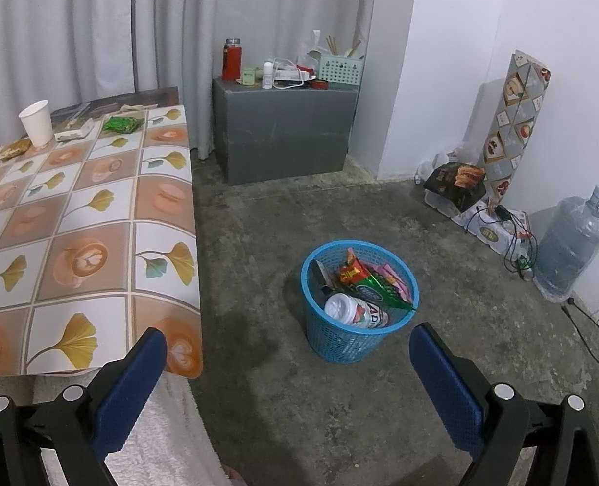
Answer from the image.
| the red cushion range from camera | Red cushion not found. |
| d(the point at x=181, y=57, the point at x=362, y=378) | 1.274 m. |
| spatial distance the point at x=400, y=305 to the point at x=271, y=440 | 0.391 m. |
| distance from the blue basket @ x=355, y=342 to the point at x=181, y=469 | 0.445 m. |
